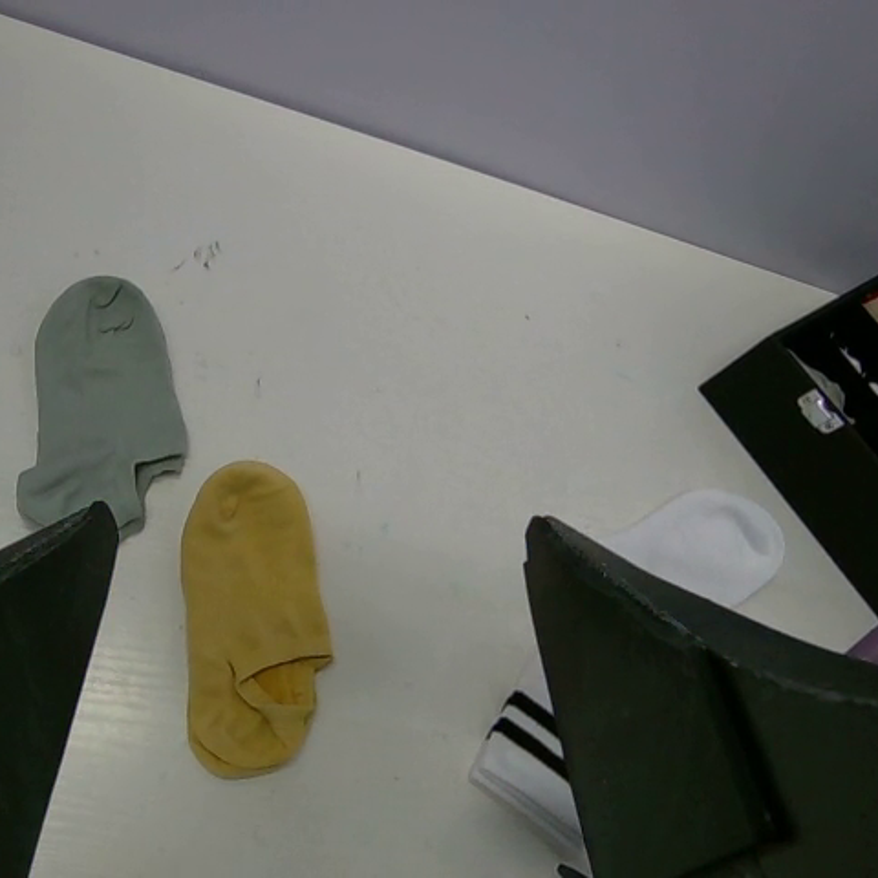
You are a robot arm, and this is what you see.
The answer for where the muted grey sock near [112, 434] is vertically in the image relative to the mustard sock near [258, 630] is up.
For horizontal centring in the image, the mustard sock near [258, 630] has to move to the right.
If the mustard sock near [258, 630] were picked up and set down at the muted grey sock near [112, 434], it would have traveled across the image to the left.
